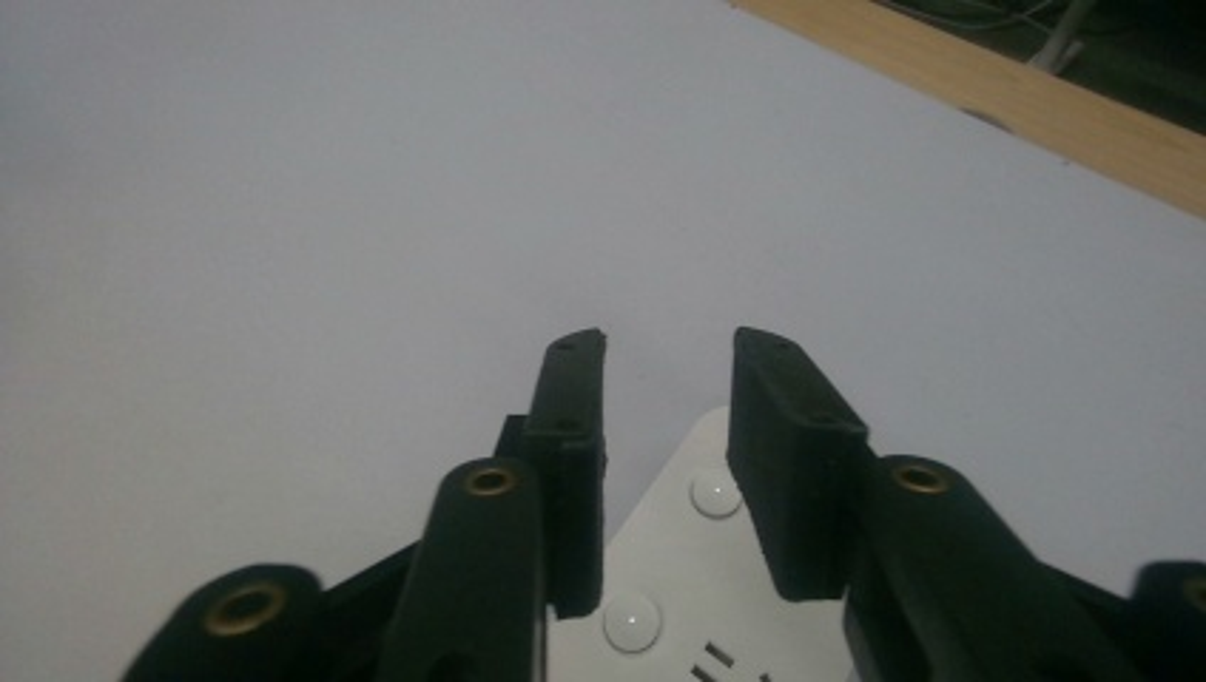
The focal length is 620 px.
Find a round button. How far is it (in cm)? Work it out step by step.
Position in the image: (630, 615)
Endpoints: (604, 623), (661, 623)
Apparent size = 661 - 604 = 57 px
Real size ≈ 1.4 cm
Depth = focal length · real size / apparent size = 620 · 1.4 / 57 = 15.2 cm
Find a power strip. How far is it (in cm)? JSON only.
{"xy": [692, 620], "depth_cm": 15.5}
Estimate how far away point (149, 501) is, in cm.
20.4
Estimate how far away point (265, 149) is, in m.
0.303
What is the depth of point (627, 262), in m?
0.261
